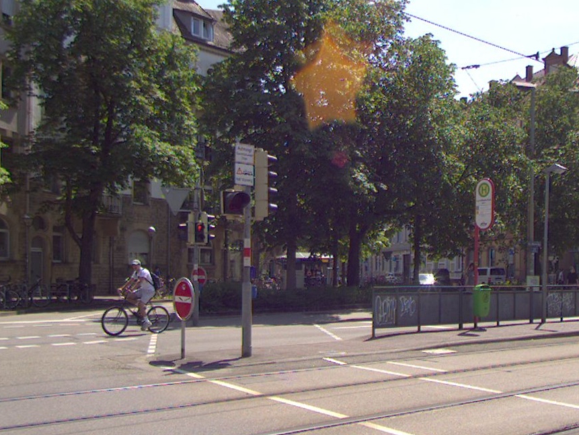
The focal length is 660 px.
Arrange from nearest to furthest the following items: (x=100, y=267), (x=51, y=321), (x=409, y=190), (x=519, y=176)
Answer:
(x=51, y=321) < (x=409, y=190) < (x=519, y=176) < (x=100, y=267)

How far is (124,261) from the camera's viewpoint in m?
39.0

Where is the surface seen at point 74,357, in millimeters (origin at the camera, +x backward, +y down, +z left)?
(-10701, 2171, 3467)

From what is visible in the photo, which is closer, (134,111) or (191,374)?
(191,374)

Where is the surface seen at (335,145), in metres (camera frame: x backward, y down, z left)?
(-23.54, -2.41, -1.64)

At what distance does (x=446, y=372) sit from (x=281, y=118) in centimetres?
1504

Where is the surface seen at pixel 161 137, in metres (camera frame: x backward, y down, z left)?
(-32.20, -3.63, 6.12)

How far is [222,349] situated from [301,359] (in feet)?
6.25

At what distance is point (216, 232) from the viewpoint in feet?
146

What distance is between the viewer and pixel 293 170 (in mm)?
26431

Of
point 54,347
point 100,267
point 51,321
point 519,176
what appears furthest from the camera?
point 100,267

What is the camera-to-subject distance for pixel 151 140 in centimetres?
2782

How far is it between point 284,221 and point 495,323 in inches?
441

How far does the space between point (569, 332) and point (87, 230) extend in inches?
918

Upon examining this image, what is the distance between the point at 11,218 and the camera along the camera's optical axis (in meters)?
31.9

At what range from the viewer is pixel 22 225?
32.5 metres

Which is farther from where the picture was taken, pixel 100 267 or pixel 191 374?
pixel 100 267

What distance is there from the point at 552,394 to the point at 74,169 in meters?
28.0

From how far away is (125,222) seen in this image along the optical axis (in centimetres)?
3926

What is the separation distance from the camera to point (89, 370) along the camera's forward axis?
9.14 meters

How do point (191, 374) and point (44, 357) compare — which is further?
point (44, 357)

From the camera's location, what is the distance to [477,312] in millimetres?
16105

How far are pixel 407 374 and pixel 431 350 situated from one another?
2.81 m
